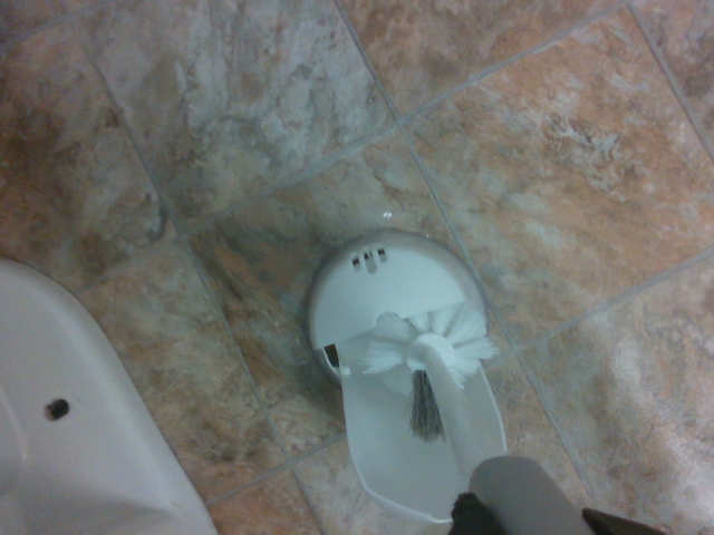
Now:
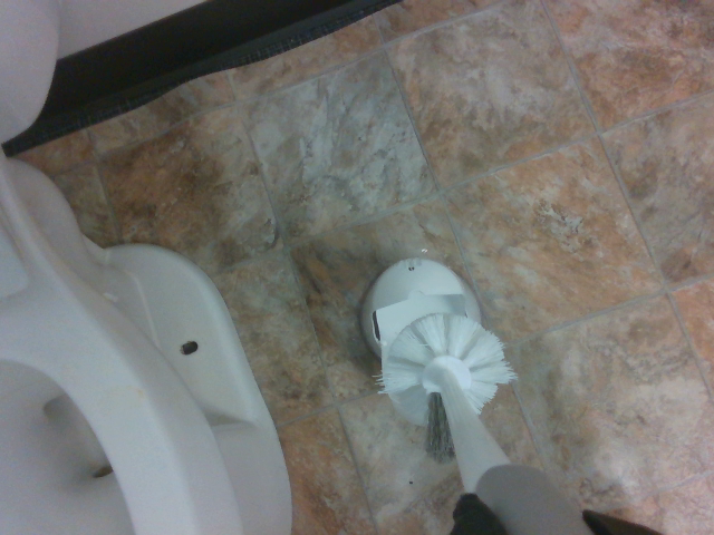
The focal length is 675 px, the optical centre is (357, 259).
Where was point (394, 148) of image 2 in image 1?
[321, 61]
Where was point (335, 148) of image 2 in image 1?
[231, 73]
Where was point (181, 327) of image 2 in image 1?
[39, 379]
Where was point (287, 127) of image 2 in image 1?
[152, 48]
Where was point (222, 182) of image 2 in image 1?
[65, 145]
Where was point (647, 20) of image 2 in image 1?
out of view
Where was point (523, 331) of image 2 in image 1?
[548, 318]
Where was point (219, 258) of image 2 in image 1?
[81, 263]
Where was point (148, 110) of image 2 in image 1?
out of view
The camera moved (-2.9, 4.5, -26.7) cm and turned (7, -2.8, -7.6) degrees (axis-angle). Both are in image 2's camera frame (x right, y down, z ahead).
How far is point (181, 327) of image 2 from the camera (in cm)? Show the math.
Same point in image 1: (39, 379)
Lens distortion: small
With the camera's turn undone = (39, 379) rotated by (-7, 2.8, 7.6) degrees = (52, 421)
Shift in x = 52 - 181 = -129 px
Pixels from centre = 52 - 357 = -305 px
Depth = (focal length * move right - pixels from centre * move ahead) / shift = (675 * (-2.9) - (-305) * (-26.7)) / (-129) = (-1957.5 - 8143.5) / (-129) = -10101 / (-129) = 78.3 cm
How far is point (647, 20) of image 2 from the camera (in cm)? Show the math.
Same point in image 1: out of view, so can't triangulate
Depth: about 78.9 cm
